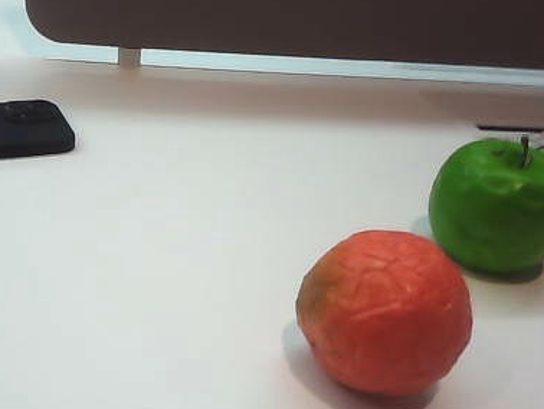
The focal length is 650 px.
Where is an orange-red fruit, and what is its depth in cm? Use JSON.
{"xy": [384, 310], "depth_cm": 26.9}
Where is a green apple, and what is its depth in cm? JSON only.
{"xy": [502, 196], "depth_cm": 36.7}
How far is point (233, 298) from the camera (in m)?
0.362
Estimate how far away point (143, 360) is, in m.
0.315
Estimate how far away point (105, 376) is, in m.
0.304
